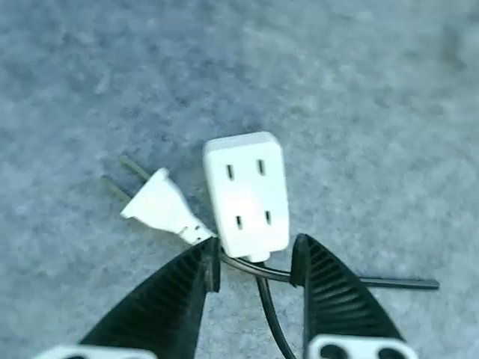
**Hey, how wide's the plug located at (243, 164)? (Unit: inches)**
1.2 inches

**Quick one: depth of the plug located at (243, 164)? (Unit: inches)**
5.0 inches

